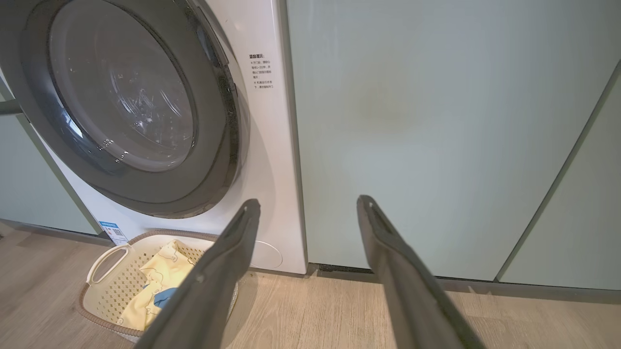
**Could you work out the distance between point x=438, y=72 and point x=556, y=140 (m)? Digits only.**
0.213

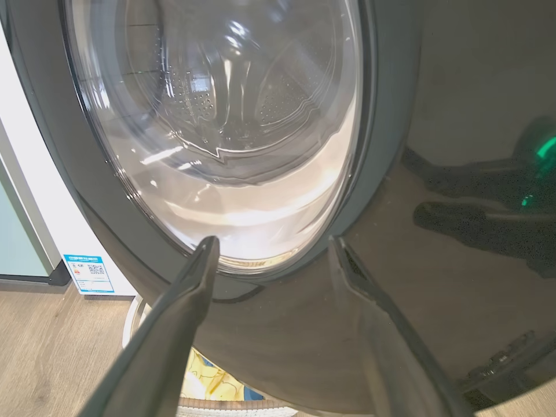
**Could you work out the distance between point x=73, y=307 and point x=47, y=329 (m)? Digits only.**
0.057

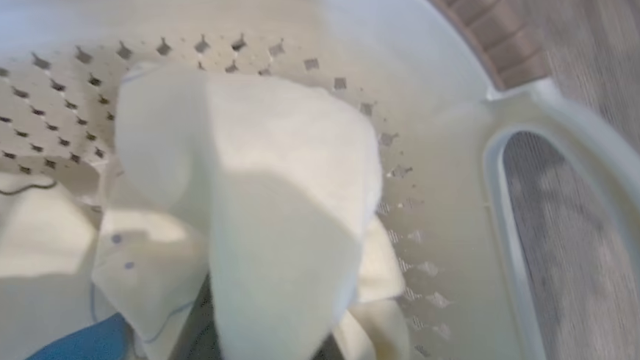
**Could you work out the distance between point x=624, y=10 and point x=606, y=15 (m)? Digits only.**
0.042

